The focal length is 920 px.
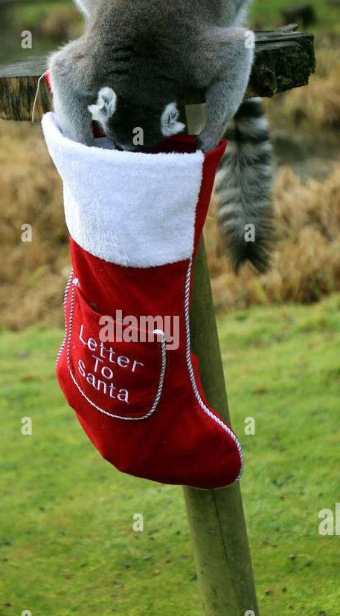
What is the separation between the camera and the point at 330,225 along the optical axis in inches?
251

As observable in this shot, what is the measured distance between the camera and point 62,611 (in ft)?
10.1

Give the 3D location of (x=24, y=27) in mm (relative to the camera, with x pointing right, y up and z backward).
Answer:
(-2451, 4695, -15747)

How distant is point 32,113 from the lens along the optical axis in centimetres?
252

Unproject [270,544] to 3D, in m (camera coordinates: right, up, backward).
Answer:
(0.37, -0.87, -3.35)

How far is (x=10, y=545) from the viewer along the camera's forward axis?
3.49 metres

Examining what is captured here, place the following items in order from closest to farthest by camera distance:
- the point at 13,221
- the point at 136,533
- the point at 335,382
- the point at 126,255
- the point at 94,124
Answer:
the point at 126,255
the point at 94,124
the point at 136,533
the point at 335,382
the point at 13,221

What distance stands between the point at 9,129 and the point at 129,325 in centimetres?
823

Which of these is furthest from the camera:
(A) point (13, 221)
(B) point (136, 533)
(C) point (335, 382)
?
(A) point (13, 221)

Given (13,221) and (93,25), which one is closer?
(93,25)

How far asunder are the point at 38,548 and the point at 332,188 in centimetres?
405

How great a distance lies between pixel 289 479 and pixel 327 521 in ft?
1.16

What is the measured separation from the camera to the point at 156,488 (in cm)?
385

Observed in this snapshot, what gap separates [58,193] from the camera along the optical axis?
26.8ft

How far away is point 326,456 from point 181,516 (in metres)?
0.71

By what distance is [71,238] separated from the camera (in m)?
2.31

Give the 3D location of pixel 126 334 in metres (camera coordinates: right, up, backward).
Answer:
(-0.10, -0.06, -2.10)

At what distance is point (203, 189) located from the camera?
208 centimetres

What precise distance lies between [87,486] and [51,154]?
203 centimetres

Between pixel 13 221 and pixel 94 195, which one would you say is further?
pixel 13 221

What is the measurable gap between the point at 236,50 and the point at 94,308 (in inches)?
27.1

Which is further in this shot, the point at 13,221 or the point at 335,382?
the point at 13,221

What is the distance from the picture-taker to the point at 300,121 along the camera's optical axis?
9.68 m
